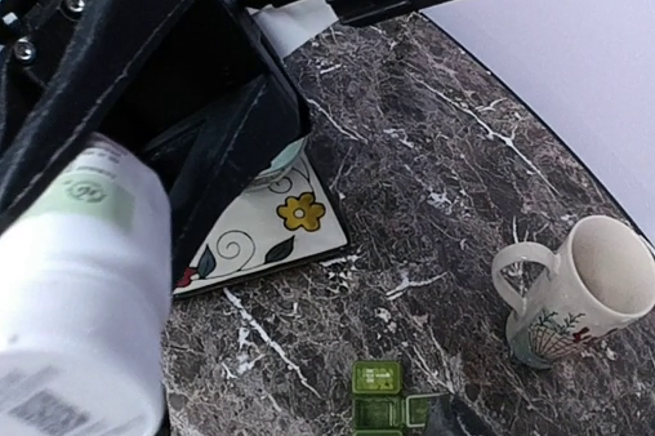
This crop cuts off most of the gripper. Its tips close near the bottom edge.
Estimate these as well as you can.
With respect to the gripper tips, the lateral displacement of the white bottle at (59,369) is 2.4 centimetres to the left.
